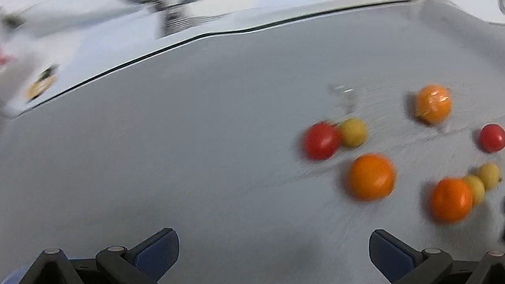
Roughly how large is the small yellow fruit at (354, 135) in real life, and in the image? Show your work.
Real size ≈ 2.6 cm
Endpoints: (350, 118), (357, 147)
Size in the image = √((357 − 350)² + (147 − 118)²) = 30 px
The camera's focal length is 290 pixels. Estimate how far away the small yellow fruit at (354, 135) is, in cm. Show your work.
Distance from the camera = focal length × real size / size in the image = 290 × 2.6 / 30 = 25.1 cm
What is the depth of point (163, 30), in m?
0.361
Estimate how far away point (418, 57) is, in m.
0.307
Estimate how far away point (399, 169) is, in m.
0.243
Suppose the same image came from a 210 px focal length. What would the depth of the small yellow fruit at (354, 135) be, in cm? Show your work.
Distance from the camera = focal length × real size / size in the image = 210 × 2.6 / 30 = 18.2 cm
